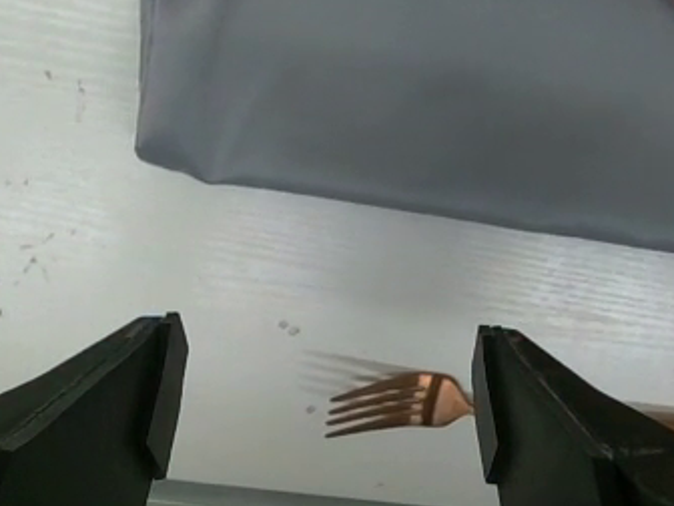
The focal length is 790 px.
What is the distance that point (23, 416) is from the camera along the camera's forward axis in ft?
0.32

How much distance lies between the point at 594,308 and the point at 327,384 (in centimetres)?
11.5

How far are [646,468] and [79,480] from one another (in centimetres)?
7.2

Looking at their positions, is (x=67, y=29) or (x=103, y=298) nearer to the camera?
(x=67, y=29)

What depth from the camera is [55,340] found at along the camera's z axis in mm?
321

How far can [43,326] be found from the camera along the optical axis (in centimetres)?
31.8

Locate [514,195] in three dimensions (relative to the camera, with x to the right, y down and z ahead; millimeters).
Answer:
(67, -22, 297)

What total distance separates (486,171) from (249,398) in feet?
0.45

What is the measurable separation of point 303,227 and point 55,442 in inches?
8.31

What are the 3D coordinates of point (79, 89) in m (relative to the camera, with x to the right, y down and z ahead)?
(-0.091, -0.058, 0.281)

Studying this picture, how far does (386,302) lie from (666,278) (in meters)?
0.12

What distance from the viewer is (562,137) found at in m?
0.29

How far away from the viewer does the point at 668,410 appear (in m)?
0.34

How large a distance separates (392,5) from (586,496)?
8.50 inches

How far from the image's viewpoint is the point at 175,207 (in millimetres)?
300

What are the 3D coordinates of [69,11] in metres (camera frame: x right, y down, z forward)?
(-0.091, -0.083, 0.271)

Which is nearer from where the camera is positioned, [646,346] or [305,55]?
[305,55]

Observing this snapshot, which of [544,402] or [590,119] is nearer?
[544,402]

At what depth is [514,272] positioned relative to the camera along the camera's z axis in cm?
31.4

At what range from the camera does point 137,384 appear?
0.432ft

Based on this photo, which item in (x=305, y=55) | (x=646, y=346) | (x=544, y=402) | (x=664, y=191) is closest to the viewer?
(x=544, y=402)

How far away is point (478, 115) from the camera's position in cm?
28.5

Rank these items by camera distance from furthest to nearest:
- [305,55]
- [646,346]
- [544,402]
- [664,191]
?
[646,346] → [664,191] → [305,55] → [544,402]
